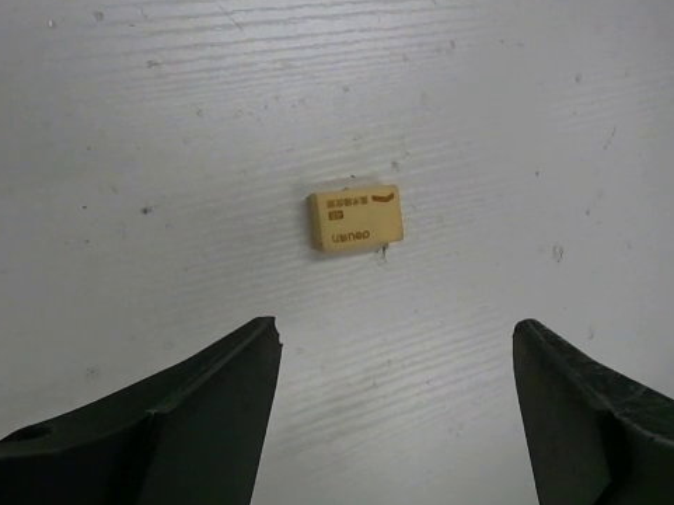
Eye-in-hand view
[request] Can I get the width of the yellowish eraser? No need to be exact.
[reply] 1 inch or so.
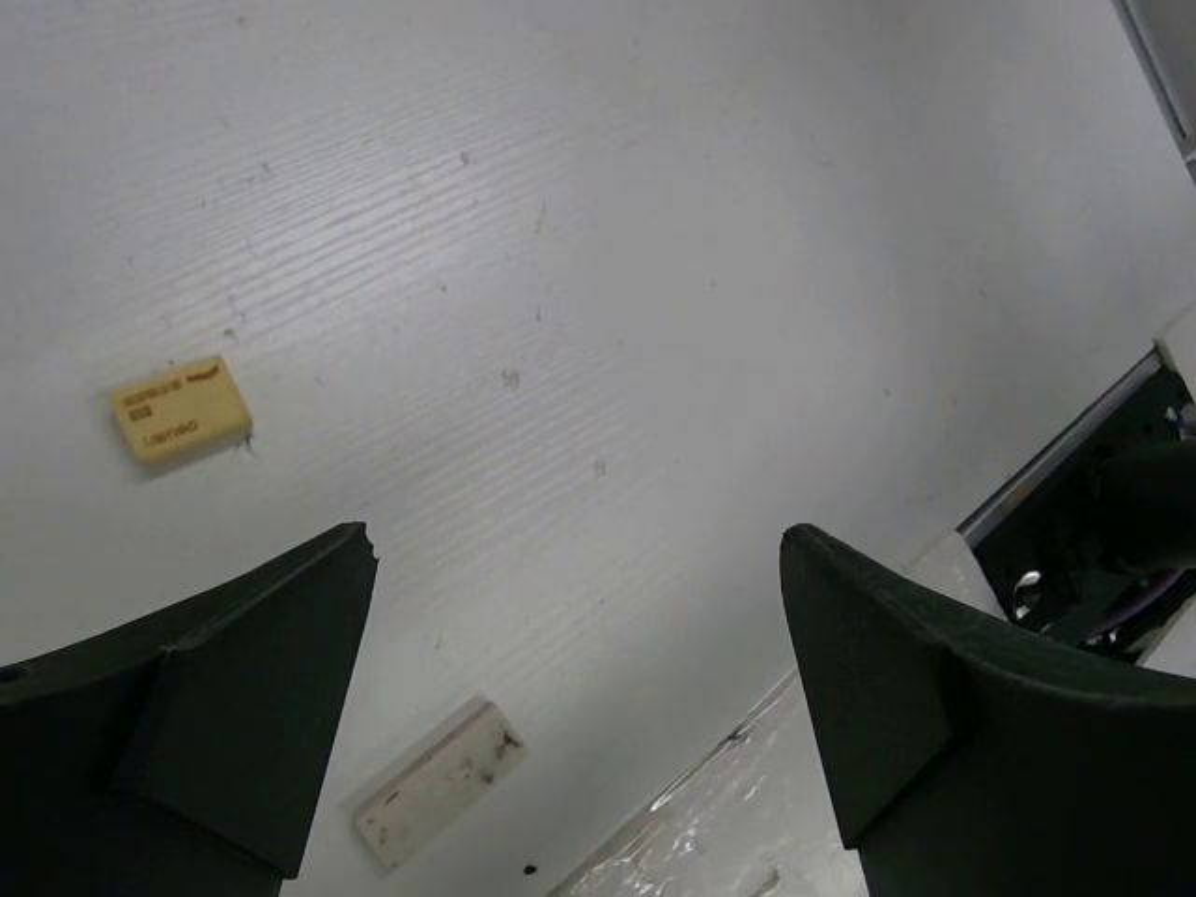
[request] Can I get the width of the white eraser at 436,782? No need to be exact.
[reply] 1 inch or so.
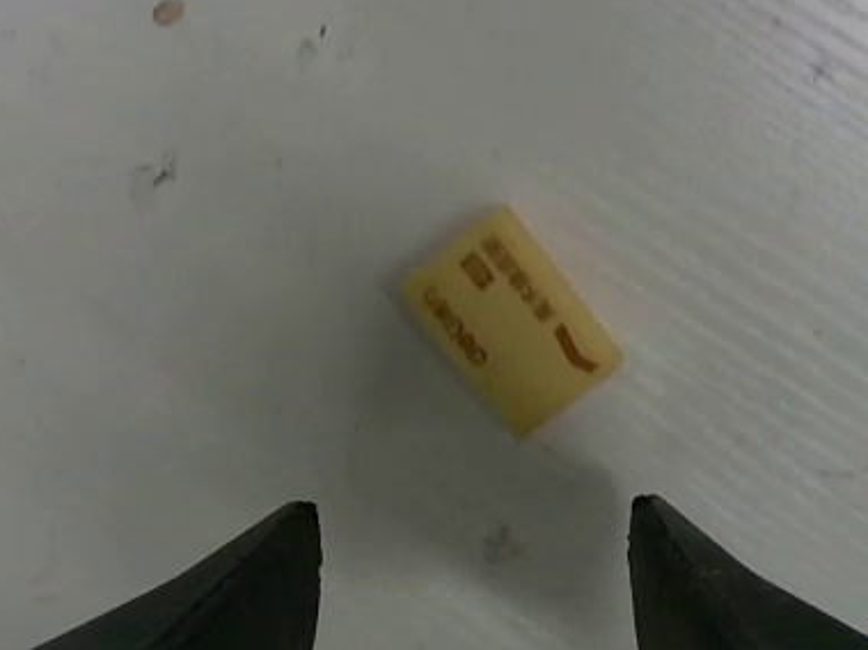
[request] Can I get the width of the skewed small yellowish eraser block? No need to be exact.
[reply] 1 inch or so.
